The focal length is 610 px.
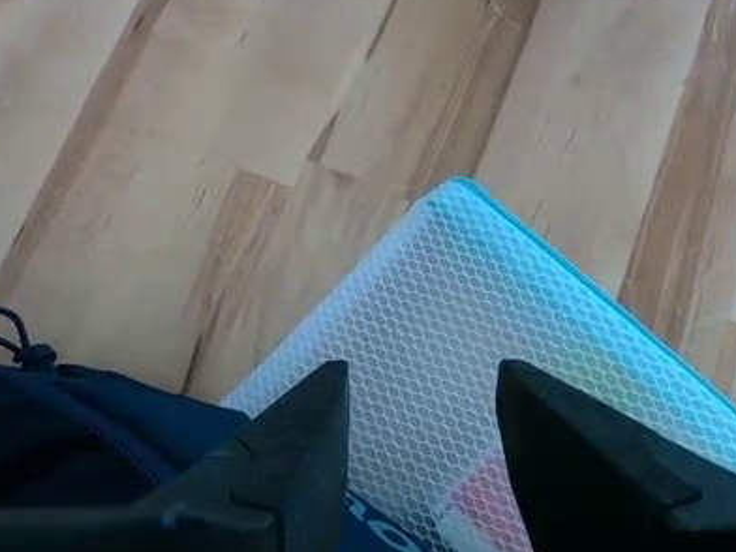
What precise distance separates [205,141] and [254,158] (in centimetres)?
2.0

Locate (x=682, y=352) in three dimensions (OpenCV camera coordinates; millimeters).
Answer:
(121, 29, 232)

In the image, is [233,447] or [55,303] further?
[55,303]

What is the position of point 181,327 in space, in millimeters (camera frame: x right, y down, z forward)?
(-69, 19, 225)

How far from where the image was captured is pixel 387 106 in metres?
0.245

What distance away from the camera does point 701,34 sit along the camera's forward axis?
0.844 feet

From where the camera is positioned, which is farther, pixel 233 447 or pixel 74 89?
pixel 74 89

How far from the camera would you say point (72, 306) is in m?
0.224

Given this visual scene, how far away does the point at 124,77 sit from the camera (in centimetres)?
24.1

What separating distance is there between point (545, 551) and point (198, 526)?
2.51 inches

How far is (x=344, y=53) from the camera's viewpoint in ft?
0.814

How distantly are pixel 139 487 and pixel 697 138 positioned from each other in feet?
0.810

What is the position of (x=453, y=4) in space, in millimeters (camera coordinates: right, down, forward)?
(36, -113, 254)

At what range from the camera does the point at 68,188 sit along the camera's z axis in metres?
0.232

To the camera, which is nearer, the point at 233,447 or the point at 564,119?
the point at 233,447

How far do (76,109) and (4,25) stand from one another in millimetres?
47

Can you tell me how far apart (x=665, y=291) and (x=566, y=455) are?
0.601 feet

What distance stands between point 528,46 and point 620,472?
0.224 meters

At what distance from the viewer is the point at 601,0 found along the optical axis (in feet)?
0.846

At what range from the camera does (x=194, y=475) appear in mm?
64

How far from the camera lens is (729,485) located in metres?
0.062
